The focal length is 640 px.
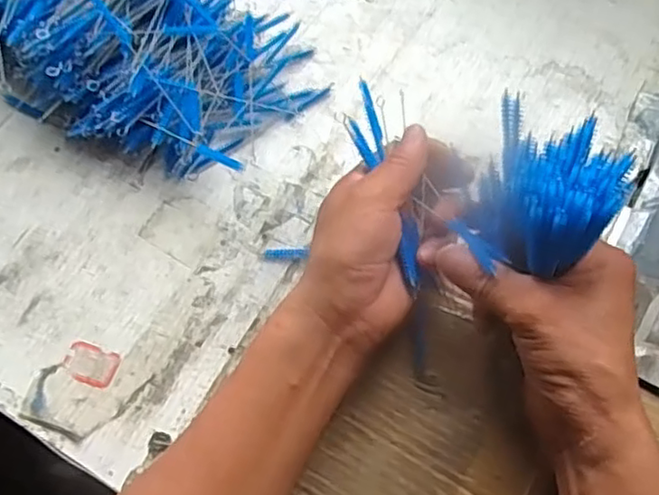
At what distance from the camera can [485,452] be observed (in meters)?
0.377

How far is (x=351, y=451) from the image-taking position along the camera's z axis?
0.388 m

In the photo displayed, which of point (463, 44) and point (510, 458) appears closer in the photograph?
point (510, 458)

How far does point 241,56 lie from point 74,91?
12.4 centimetres

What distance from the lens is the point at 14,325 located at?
450 mm

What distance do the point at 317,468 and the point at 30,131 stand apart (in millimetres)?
338

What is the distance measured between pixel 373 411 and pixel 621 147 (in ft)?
0.867

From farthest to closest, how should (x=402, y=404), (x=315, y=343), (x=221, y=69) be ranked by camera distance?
1. (x=221, y=69)
2. (x=402, y=404)
3. (x=315, y=343)

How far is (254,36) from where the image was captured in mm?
502

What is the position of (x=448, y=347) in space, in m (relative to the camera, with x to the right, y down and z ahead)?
(0.076, 0.063, 0.401)

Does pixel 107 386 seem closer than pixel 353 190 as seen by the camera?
No

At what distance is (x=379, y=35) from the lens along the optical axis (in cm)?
52.8

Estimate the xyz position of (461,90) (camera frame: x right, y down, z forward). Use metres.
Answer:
(0.104, -0.123, 0.498)

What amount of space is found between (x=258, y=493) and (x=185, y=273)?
168 mm

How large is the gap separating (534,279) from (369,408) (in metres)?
0.137

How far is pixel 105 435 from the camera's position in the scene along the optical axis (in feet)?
1.350

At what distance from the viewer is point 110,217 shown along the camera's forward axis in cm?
47.7

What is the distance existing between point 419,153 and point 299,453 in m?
0.188

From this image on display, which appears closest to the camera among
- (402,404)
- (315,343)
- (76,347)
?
(315,343)

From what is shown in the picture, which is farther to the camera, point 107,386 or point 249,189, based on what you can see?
point 249,189

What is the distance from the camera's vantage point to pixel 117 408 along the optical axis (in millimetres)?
418

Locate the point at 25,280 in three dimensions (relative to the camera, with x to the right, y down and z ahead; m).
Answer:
(-0.211, 0.023, 0.463)

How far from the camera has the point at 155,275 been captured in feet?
1.487
